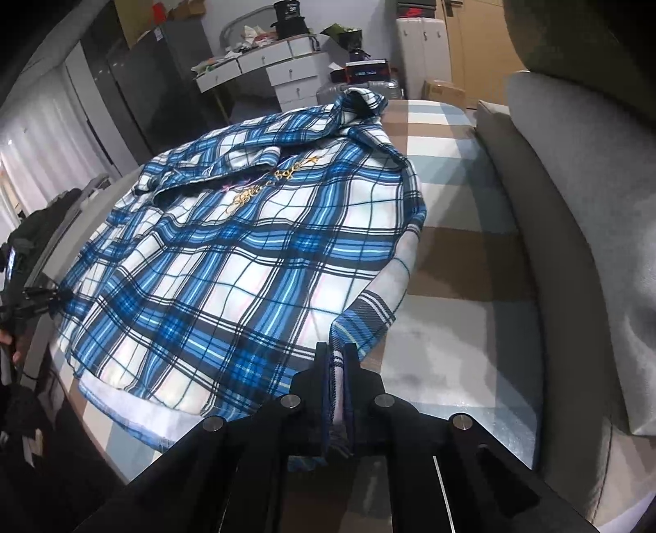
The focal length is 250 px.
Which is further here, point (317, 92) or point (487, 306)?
point (317, 92)

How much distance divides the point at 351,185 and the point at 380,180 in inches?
1.09

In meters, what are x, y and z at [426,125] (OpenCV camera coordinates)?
(0.144, -0.244, 0.318)

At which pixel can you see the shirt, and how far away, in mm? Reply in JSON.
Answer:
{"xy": [230, 267], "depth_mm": 194}

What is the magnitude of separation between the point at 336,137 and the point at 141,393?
1.127ft

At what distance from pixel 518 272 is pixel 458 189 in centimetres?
10.5

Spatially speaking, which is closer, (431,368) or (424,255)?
(431,368)

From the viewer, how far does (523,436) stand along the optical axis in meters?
0.088

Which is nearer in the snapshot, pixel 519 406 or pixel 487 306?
pixel 519 406

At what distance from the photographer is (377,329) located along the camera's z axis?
14.0cm

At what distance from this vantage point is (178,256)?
0.730 feet

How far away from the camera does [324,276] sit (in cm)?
17.1

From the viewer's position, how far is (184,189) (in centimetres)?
30.2

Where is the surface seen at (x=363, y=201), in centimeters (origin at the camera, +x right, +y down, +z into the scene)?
(2.5, -6.9, 20.8)

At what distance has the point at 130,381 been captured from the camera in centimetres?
14.0

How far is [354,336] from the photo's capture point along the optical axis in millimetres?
135

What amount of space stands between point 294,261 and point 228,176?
19.0 cm

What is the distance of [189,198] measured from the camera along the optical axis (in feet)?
0.960
